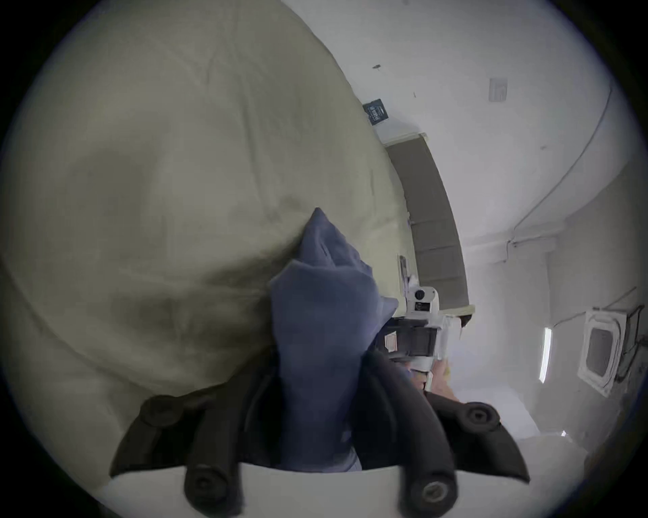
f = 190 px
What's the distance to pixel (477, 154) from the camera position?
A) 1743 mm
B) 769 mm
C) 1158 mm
C
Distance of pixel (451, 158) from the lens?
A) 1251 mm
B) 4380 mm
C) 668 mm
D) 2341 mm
A
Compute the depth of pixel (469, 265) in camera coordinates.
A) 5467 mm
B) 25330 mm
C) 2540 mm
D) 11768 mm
C
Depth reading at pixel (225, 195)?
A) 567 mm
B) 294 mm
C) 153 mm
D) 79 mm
D
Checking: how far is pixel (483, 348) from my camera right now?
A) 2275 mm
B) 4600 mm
A
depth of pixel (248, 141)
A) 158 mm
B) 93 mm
B
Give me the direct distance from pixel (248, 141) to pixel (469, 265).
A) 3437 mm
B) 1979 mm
A
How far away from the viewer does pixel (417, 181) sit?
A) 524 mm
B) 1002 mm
B
